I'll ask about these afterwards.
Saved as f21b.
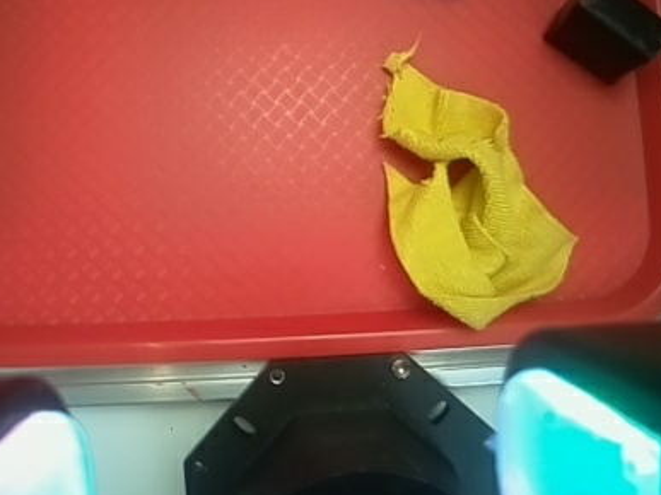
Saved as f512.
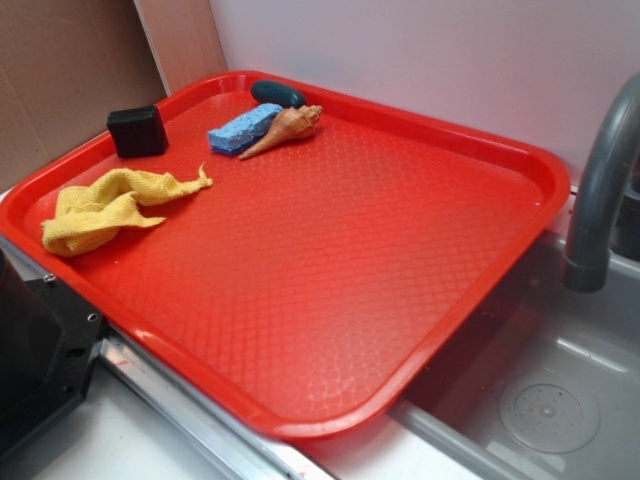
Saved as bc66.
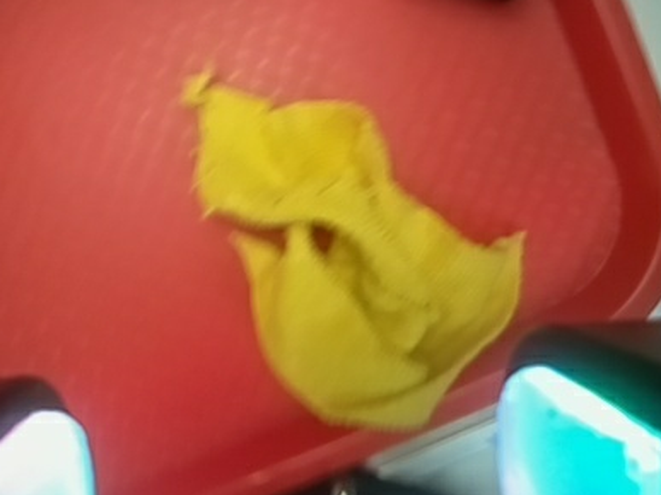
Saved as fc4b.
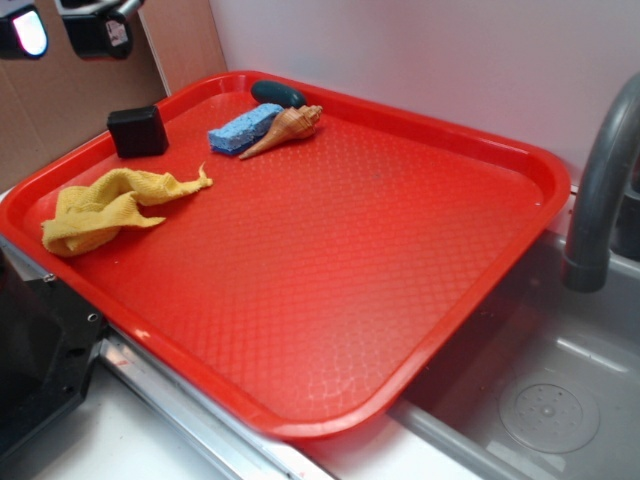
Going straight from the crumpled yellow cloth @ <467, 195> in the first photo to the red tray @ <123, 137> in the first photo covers 17.4 cm.
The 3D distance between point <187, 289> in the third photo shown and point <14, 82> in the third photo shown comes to 10.0 cm.
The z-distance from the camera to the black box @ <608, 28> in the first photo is 26.3 cm.
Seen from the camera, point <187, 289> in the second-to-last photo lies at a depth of 21.0 cm.
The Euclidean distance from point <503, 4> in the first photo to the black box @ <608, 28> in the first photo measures 5.8 cm.
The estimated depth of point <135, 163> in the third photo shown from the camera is 20.3 cm.
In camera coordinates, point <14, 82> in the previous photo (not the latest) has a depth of 19.6 cm.
